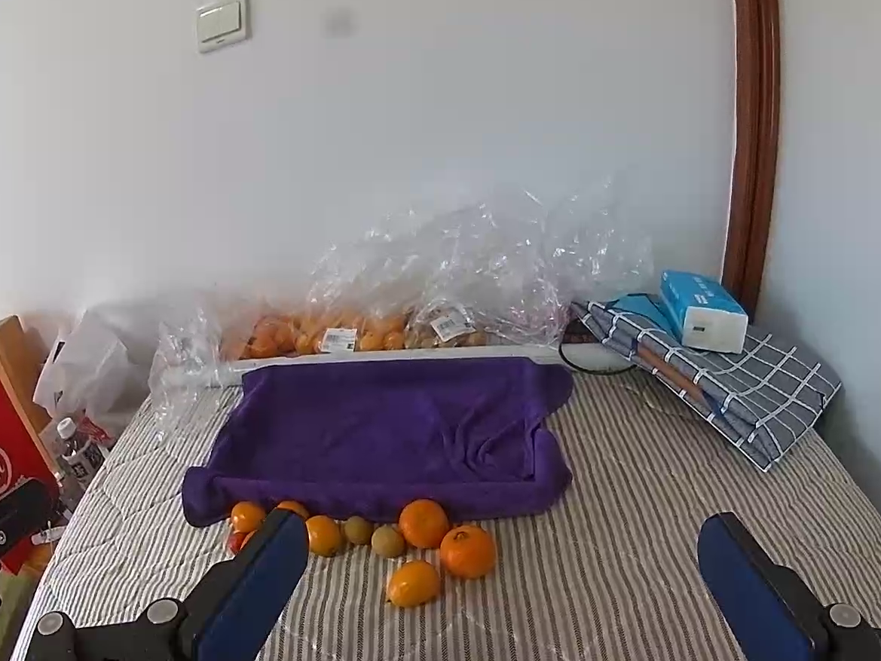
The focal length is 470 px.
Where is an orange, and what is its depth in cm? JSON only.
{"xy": [466, 550], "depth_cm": 33.2}
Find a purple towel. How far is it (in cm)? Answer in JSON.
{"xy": [341, 438], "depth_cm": 47.7}
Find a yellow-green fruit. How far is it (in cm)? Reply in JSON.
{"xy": [387, 543], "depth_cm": 35.3}
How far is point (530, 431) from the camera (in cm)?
44.1
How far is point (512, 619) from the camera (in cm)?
31.0
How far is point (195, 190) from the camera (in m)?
0.56
